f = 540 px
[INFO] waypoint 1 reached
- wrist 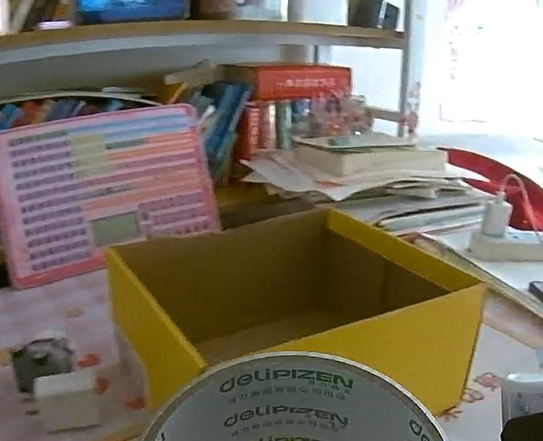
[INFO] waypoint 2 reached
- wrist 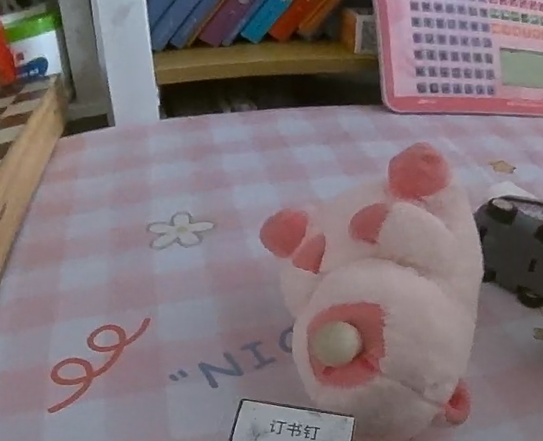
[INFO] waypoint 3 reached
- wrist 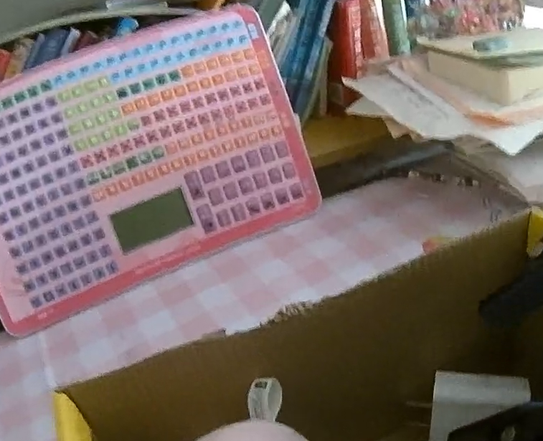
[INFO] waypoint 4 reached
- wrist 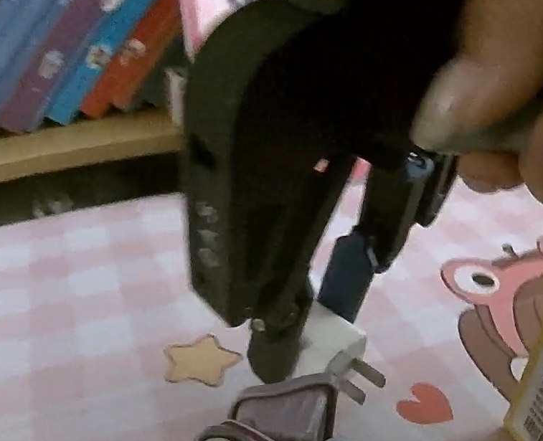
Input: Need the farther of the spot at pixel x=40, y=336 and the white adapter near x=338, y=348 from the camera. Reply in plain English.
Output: Of the spot at pixel x=40, y=336 and the white adapter near x=338, y=348, the one farther from the camera is the spot at pixel x=40, y=336.
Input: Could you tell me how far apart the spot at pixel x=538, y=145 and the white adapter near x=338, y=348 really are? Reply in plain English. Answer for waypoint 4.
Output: A string stretched from the spot at pixel x=538, y=145 to the white adapter near x=338, y=348 would measure 11.3 cm.
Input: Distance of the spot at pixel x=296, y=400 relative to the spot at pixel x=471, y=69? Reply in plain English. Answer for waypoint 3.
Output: The straight-line distance between the spot at pixel x=471, y=69 and the spot at pixel x=296, y=400 is 39.1 cm.
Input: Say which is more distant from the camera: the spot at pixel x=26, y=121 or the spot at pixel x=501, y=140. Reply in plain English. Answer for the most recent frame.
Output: Between the spot at pixel x=26, y=121 and the spot at pixel x=501, y=140, the greater distance from the camera belongs to the spot at pixel x=26, y=121.
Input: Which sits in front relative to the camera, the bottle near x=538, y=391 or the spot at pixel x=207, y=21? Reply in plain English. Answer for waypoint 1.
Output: Comparing how far the bottle near x=538, y=391 and the spot at pixel x=207, y=21 are from the camera, the nearer is the bottle near x=538, y=391.
